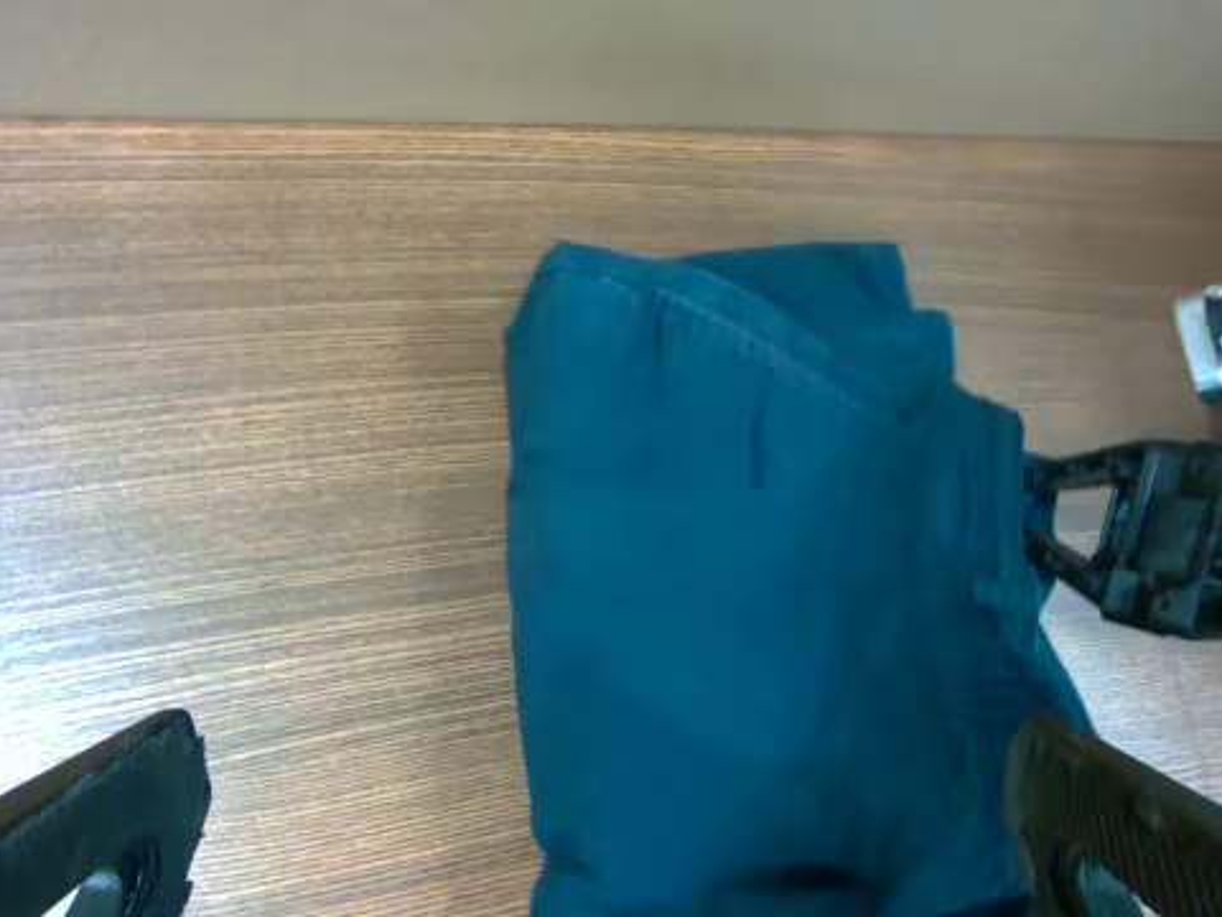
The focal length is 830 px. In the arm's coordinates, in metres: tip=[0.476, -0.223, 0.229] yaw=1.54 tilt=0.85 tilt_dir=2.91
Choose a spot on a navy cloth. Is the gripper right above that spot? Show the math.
Navy cloth: pixel (749, 780)
Where the gripper would land: (466, 769)
Offset right in the picture ≈ 0.105 m
Offset up in the picture ≈ -0.003 m
Picture right, in the arm's axes = (cos(yaw), sin(yaw)) = (cos(1.54), sin(1.54)) = (0.031, 1.000)
Picture up, in the arm's axes = (-sin(yaw), cos(yaw)) = (-1.000, 0.031)
Move = offset right × picture right + offset up × picture up = 0.105 × (0.031, 1.000) + (-0.003) × (-1.000, 0.031) = (0.006, 0.105) m
New position = tip + move = (0.476, -0.223) + (0.006, 0.105) = (0.482, -0.118) m
Distance to move = √(0.006² + 0.105²) = 0.105 m
Lined up (within 0.02 m)? 0.105 ≥ 0.02, so no
